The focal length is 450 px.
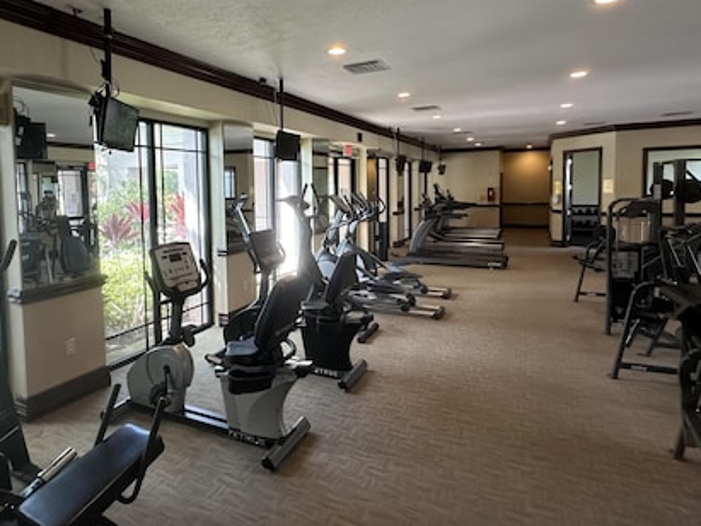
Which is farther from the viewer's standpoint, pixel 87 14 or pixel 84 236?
pixel 84 236

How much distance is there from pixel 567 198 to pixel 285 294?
10836mm

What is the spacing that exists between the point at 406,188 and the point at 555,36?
28.2ft

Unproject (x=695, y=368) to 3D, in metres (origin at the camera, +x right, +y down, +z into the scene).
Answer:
(2.00, 0.59, 3.05)

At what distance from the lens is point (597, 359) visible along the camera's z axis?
4.57 meters

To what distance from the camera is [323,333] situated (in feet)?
12.8

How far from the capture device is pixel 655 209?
4773 mm

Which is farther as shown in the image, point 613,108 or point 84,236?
point 613,108

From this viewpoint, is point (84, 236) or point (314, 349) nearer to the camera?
point (84, 236)

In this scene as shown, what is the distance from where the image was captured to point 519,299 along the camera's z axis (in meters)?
6.74

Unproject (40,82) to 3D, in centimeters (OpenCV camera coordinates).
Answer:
(-218, -126, 283)

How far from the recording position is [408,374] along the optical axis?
411 centimetres

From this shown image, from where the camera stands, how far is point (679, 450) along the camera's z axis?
3.02m

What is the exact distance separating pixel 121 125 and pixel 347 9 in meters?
1.79

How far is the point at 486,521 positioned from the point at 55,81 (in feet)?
12.2

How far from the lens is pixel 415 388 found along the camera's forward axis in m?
3.85

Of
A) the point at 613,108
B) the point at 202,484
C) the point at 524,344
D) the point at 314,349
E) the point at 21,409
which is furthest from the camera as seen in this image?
the point at 613,108

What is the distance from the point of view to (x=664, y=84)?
587 cm

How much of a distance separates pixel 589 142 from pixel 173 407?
11.0m

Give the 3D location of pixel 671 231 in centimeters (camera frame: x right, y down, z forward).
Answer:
(304, -35, 477)

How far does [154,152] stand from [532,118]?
23.6ft

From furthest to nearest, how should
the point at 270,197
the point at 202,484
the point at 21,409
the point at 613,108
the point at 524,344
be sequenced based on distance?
1. the point at 613,108
2. the point at 270,197
3. the point at 524,344
4. the point at 21,409
5. the point at 202,484

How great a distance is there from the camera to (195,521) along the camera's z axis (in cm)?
228
